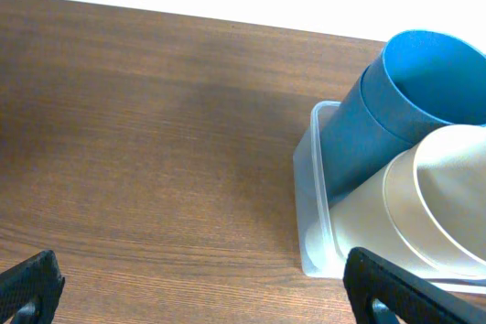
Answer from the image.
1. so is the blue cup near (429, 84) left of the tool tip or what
no
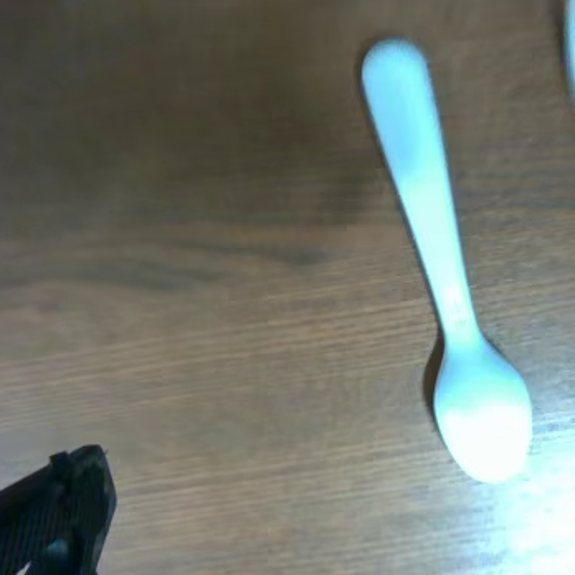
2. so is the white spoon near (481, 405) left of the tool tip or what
no
